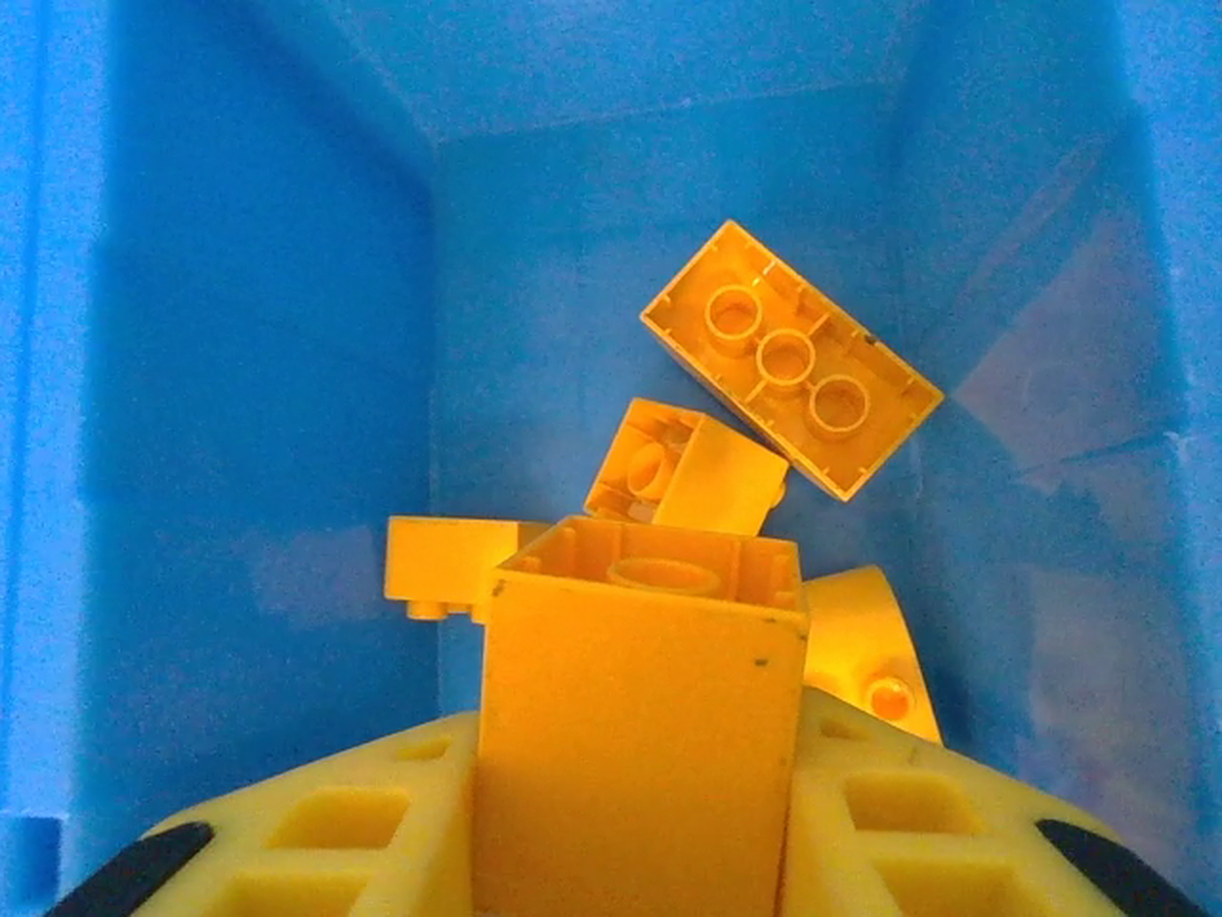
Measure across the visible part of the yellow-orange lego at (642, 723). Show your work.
Real span ≈ 3.0 cm
Edges: (484, 711), (794, 735)
Span in the image = √((794 − 484)² + (735 − 711)²) = 311 px
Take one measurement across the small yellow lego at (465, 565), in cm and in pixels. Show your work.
Real span ≈ 2.1 cm
Edges: (463, 612), (467, 520)
Span in the image = √((467 − 463)² + (612 − 520)²) = 92 px
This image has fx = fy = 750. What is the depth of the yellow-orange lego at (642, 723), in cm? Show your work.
Depth = focal length × real span / span in the image = 750 × 3.0 / 311 = 7.2 cm
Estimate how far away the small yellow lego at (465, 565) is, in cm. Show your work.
Depth = focal length × real span / span in the image = 750 × 2.1 / 92 = 17.1 cm
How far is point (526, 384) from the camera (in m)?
0.204
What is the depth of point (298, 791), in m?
0.069
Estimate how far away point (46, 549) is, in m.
0.100
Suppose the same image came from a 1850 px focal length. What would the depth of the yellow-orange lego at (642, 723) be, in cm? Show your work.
Depth = focal length × real span / span in the image = 1850 × 3.0 / 311 = 17.8 cm
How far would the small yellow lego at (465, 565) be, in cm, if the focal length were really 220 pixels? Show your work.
Depth = focal length × real span / span in the image = 220 × 2.1 / 92 = 5.0 cm
